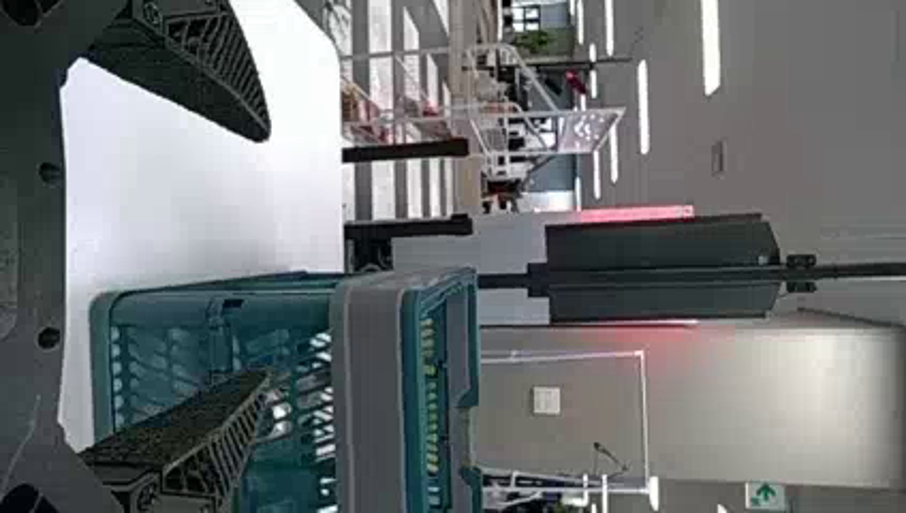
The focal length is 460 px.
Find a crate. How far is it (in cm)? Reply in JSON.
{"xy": [178, 336], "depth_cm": 33.8}
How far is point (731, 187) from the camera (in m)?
3.61
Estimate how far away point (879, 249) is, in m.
2.19
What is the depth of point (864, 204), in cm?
229.8
